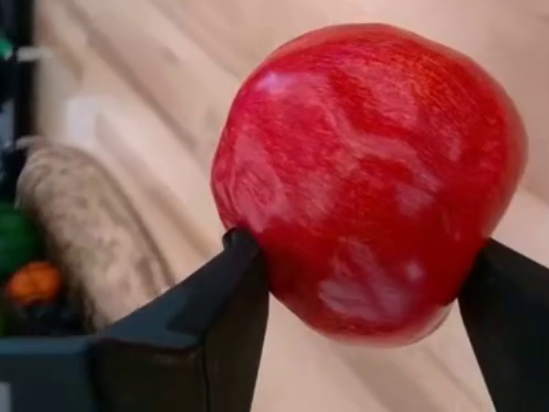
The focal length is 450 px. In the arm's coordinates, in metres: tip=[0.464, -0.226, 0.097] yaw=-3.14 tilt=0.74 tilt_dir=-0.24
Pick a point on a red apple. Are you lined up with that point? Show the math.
Red apple: pixel (368, 179)
Where the gripper would land if it went straight down: (367, 244)
Offset right in the picture: about 0.013 m
Offset up in the picture: about 0.021 m
Picture right, in the arm's axes = (cos(yaw), sin(yaw)) = (cos(-3.14), sin(-3.14)) = (-1.000, -0.002)
Picture up, in the arm's axes = (-sin(yaw), cos(yaw)) = (0.002, -1.000)
Move = offset right * picture right + offset up * picture up = 0.013 * (-1.000, -0.002) + 0.021 * (0.002, -1.000) = (-0.013, -0.021) m
Goal = tip + move = (0.464, -0.226) + (-0.013, -0.021) = (0.451, -0.247) m
Distance to move = sqrt((-0.013)^2 + (-0.021)^2) = 0.025 m
Lined up (within 0.02 m)? 0.025 >= 0.02, so no
